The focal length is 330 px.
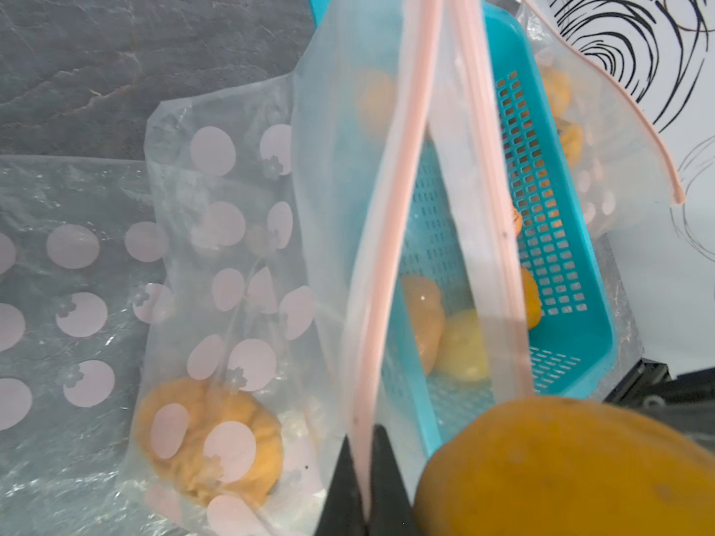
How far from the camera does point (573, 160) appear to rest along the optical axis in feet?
1.161

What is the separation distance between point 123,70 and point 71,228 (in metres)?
0.118

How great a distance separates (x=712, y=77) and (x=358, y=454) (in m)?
0.743

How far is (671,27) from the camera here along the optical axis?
50.9 cm

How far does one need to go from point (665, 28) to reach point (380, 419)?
72.5 centimetres

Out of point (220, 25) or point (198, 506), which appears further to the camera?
point (220, 25)

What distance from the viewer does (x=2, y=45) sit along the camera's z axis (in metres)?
0.212

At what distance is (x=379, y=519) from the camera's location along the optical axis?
0.064m

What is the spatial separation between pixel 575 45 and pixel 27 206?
0.828 metres

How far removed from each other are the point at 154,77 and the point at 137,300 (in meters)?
0.161

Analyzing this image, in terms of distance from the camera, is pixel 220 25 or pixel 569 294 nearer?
pixel 220 25

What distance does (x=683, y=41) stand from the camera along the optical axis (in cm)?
50.1

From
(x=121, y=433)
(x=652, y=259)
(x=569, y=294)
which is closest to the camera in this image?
(x=121, y=433)

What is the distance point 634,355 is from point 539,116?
18.19 inches

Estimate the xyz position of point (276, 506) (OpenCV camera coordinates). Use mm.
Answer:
(-54, 148, 226)

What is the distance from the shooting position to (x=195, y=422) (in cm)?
21.3

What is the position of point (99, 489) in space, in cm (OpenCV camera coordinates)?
(-15.0, 12.1, 19.9)

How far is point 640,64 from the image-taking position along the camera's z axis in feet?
1.795

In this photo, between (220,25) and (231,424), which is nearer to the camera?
(231,424)

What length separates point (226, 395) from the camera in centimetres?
22.4

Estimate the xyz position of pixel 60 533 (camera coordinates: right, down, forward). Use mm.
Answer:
(-163, 136, 188)

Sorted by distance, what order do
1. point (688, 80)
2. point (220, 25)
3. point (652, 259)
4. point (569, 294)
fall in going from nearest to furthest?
point (220, 25), point (569, 294), point (688, 80), point (652, 259)

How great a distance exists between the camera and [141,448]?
20.8cm
